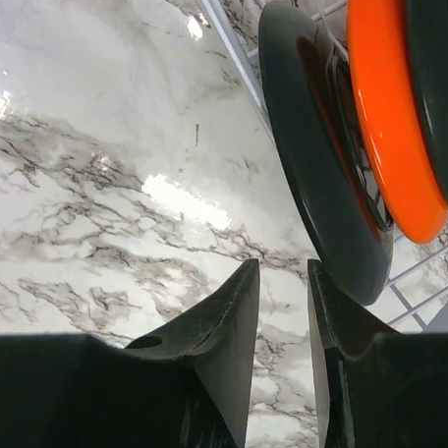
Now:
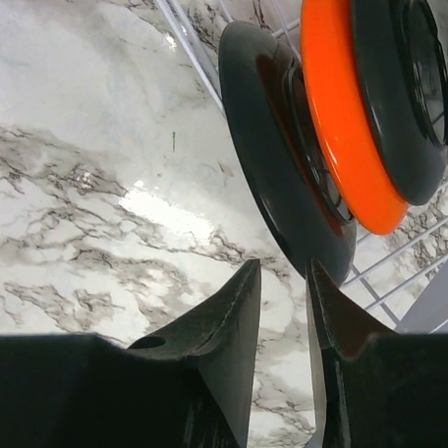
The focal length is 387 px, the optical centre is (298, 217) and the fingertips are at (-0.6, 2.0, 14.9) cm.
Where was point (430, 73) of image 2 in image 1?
out of view
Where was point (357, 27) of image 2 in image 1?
[412, 10]
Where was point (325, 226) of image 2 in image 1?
[365, 228]
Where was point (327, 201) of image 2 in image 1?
[368, 202]
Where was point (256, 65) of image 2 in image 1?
[298, 49]
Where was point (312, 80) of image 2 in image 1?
[359, 69]
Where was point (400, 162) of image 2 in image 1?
out of view
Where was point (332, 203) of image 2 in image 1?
[373, 204]
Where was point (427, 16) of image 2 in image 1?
out of view
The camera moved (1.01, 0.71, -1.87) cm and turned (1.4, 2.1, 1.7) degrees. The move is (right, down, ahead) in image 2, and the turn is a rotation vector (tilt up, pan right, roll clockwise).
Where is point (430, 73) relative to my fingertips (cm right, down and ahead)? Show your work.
In image 1: out of view, so can't triangulate
Depth: about 22.1 cm
Right of the camera = (x - centre x) * depth / focal length = (430 - 298) * 22.1 / 387 = 7.5 cm
Down from the camera = (y - centre y) * depth / focal length = (73 - 217) * 22.1 / 387 = -8.2 cm
From the fingertips = (right, down, depth) - fingertips = (7.5, -8.2, 22.1) - (-0.6, 2.0, 14.9) = (8.1, -10.2, 7.2) cm
Between the fingers? no
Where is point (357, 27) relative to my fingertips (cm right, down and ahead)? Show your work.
In image 1: (412, 10)
Lens distortion: small
With the camera's turn undone = (412, 10) rotated by (-1.4, -2.1, -1.7) degrees = (390, 21)
Shift in x = 390 - 357 = 33 px
Pixels from centre = 390 - 298 = 92 px
Depth = (focal length * move right - pixels from centre * move ahead) / shift = (387 * 1.01 - 92 * (-1.87)) / 33 = (390.87 - (-172.04)) / 33 = 562.91 / 33 = 17.1 cm
Right of the camera = (x - centre x) * depth / focal length = (357 - 298) * 17.1 / 387 = 2.6 cm
Down from the camera = (y - centre y) * depth / focal length = (27 - 217) * 17.1 / 387 = -8.4 cm
From the fingertips = (right, down, depth) - fingertips = (2.6, -8.4, 17.1) - (-0.6, 2.0, 14.9) = (3.2, -10.4, 2.2) cm
Between the fingers? no
